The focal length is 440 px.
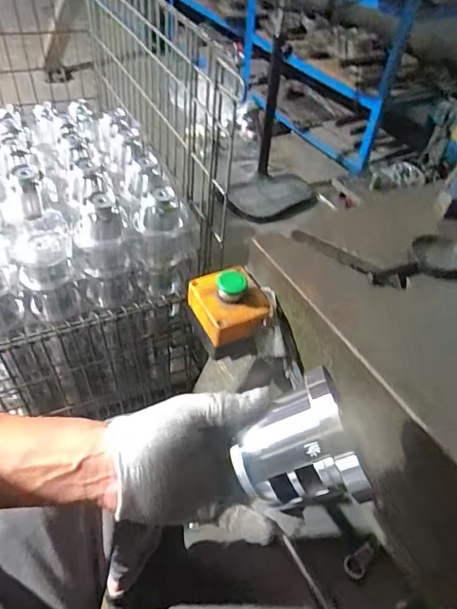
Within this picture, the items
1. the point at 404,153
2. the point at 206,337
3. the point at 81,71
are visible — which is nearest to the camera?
the point at 206,337

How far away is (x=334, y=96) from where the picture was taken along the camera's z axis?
2.12 meters

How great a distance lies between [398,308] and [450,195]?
188 millimetres

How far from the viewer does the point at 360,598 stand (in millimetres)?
938

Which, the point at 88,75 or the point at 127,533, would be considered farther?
the point at 88,75

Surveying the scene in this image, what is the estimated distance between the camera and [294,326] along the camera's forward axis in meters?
0.48

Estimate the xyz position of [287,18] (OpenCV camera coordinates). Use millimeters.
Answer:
(259, -1253, 1924)

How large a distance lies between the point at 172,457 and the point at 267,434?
0.219 feet

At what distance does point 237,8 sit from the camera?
2.07 m

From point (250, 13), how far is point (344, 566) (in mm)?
2245

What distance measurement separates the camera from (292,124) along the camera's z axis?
79.57 inches

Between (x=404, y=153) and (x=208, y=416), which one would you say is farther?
(x=404, y=153)

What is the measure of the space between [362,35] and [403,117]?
37.3 centimetres

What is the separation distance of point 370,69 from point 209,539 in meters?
1.68

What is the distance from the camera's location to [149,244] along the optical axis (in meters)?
0.80

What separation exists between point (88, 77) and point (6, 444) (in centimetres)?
270.1

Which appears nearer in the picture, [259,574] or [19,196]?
[19,196]

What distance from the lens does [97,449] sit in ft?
1.00

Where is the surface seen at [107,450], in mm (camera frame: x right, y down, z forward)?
(-84, 101, 303)

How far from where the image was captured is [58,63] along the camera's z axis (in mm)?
2418

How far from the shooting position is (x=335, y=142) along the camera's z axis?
196.5 cm

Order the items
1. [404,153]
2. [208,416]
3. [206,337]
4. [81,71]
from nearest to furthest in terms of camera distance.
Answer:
[208,416]
[206,337]
[404,153]
[81,71]

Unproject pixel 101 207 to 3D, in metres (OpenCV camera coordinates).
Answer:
(-0.212, -0.161, 0.729)
